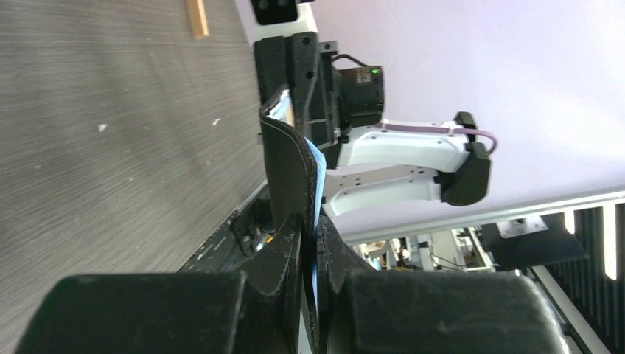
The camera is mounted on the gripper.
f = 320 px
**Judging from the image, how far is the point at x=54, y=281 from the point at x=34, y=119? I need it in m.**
0.143 m

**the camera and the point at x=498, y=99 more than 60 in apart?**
No

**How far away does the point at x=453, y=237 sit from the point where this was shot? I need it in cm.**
97.7 cm

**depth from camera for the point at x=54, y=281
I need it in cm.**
26.8 cm

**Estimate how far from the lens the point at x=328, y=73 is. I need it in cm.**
30.4 cm

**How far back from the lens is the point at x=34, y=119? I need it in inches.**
11.0 in

